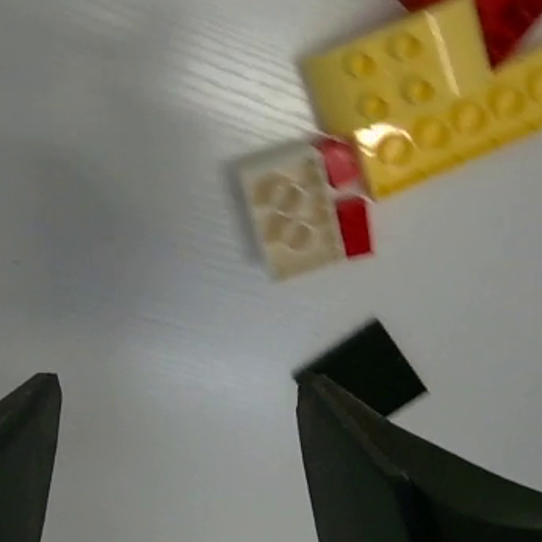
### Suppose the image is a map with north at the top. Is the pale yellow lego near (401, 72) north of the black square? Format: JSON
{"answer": "yes"}

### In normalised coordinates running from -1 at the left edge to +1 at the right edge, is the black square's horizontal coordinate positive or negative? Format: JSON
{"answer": "positive"}

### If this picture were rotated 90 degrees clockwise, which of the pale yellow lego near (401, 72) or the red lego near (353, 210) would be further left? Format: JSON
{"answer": "the red lego"}

